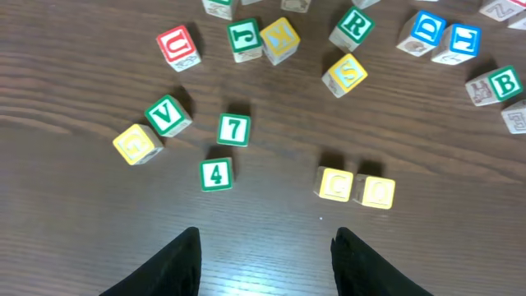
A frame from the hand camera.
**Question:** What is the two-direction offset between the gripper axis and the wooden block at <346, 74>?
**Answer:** Before approaching the wooden block at <346, 74>, the arm must first move 3.2 inches right and 0.8 inches up.

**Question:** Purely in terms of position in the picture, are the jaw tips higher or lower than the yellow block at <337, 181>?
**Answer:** The jaw tips are lower in the picture.

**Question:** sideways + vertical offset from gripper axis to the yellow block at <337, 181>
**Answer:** The alignment correction needed for the yellow block at <337, 181> in the tool frame is 2.9 inches right and 2.9 inches down.

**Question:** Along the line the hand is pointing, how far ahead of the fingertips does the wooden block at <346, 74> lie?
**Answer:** The wooden block at <346, 74> lies ahead of the gripper tips, along the gripper axis, by 8.0 inches.

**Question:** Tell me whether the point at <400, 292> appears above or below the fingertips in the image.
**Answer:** The point at <400, 292> appears below the fingertips in the image.

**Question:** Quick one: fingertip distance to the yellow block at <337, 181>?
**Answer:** The yellow block at <337, 181> lies roughly 7.3 inches from the fingertips.

